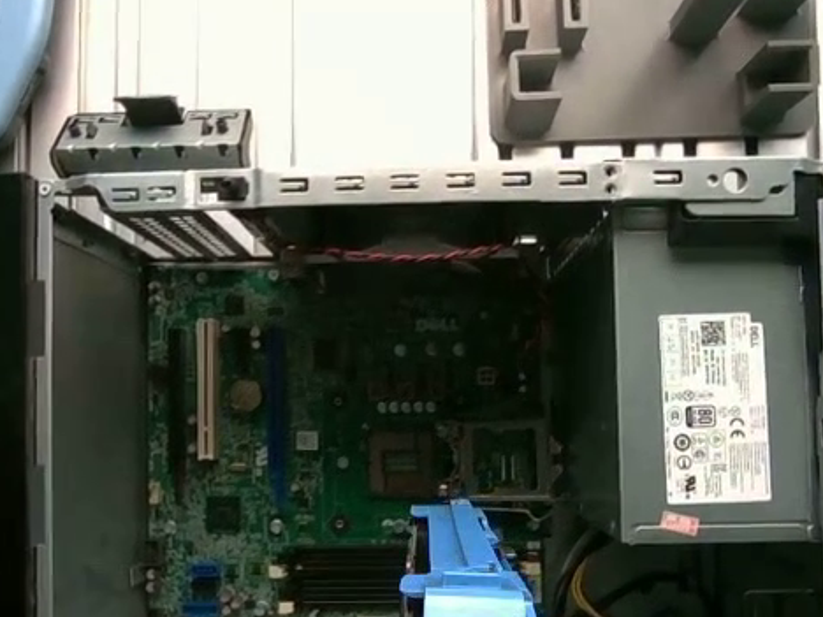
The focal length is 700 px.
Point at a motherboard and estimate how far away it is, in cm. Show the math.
Pixel: (329, 396)
Endpoints: (150, 460), (556, 460)
Size in the image = 556 - 150 = 406 px
Real size ≈ 24.6 cm
Distance from the camera = focal length · real size / size in the image = 700 · 24.6 / 406 = 42.4 cm
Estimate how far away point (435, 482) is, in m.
0.422
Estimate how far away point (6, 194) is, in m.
0.277
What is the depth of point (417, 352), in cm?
42.5
